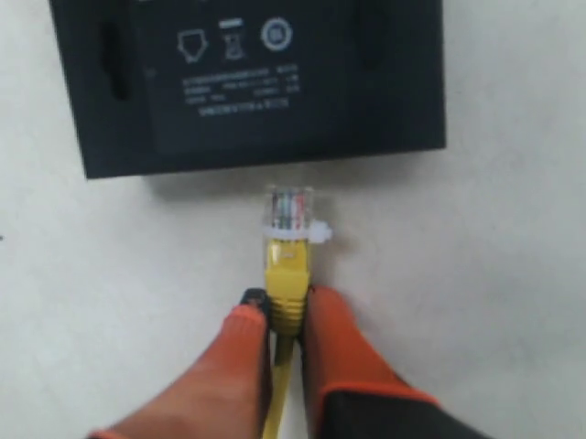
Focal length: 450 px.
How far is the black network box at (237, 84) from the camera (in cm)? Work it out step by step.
Real size ≈ 8.1 cm
Endpoints: (68, 89), (443, 80)
Size in the image = sqrt((443 - 68)^2 + (89 - 80)^2) = 375 px
Depth = focal length * real size / size in the image = 450 * 8.1 / 375 = 9.7 cm
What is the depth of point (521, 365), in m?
0.123
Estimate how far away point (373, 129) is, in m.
0.094
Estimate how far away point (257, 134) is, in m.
0.098
